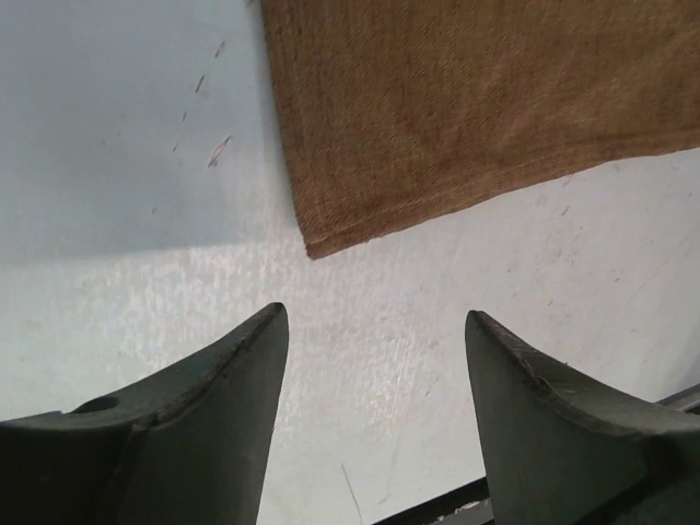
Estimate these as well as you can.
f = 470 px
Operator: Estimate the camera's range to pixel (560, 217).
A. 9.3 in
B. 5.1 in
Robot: A. 9.3 in
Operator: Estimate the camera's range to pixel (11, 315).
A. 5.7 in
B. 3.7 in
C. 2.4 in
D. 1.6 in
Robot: A. 5.7 in
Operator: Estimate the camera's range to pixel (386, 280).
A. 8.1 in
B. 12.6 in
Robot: A. 8.1 in
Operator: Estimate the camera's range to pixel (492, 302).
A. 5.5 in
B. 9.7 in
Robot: B. 9.7 in
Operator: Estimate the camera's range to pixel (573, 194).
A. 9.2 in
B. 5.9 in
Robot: A. 9.2 in
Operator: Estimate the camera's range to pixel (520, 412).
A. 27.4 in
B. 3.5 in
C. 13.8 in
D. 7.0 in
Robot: B. 3.5 in
